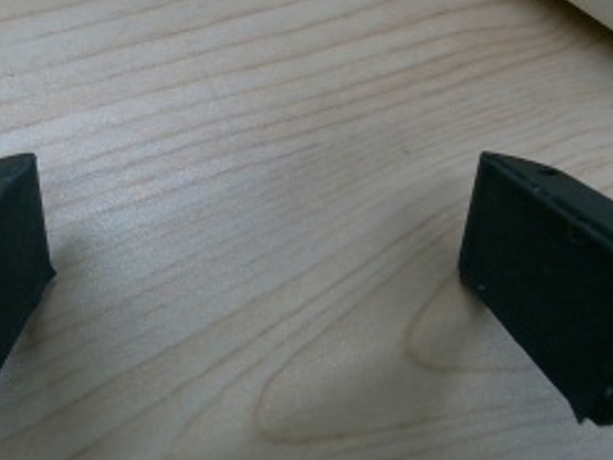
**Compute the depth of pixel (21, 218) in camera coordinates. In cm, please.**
7.9 cm

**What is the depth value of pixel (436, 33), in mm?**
133 mm

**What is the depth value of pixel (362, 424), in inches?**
3.8 in

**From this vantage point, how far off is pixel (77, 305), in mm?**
96 mm

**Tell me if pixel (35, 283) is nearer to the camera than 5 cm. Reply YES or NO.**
NO

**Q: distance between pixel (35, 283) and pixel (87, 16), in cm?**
6.9 cm

